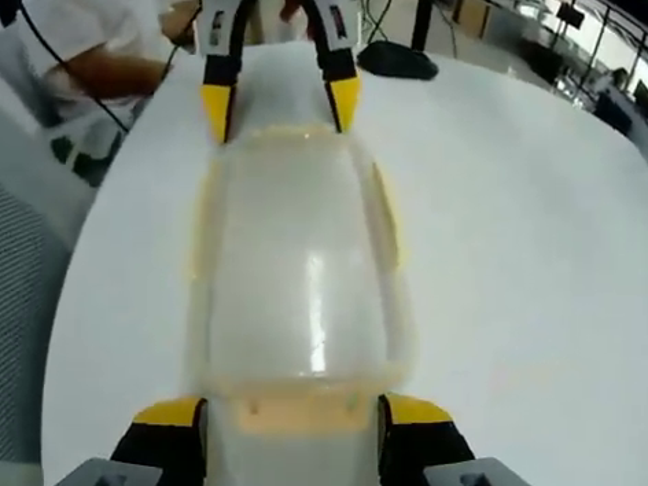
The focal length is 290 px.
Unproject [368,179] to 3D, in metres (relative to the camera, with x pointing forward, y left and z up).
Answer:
(0.201, -0.032, 0.045)

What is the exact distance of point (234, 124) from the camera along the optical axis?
232 millimetres

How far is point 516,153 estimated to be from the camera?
24.7 cm

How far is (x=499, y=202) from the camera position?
202 millimetres

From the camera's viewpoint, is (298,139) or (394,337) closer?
(394,337)

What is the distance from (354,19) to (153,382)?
25.4 centimetres

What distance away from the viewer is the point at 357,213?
7.25 inches

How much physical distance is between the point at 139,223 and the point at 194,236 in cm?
4.8

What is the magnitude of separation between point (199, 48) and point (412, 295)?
217mm

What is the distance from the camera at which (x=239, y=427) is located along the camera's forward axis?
0.113 m

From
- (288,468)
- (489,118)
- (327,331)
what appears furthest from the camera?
(489,118)

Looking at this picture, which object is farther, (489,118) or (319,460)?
(489,118)

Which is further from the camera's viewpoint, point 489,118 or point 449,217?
point 489,118

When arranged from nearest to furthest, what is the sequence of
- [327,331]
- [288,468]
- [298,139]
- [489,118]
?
[288,468], [327,331], [298,139], [489,118]

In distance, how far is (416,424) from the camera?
79 millimetres

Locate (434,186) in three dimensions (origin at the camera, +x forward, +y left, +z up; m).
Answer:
(0.204, -0.083, 0.043)

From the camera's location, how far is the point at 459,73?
34.6 centimetres

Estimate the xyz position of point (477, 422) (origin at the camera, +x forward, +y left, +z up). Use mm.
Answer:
(118, -86, -93)

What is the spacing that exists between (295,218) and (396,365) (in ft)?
0.339

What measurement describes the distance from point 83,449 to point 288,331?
14.6 centimetres

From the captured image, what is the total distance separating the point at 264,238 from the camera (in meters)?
0.170

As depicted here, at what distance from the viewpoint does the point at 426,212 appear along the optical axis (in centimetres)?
18.9

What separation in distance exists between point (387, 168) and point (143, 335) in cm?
19.7
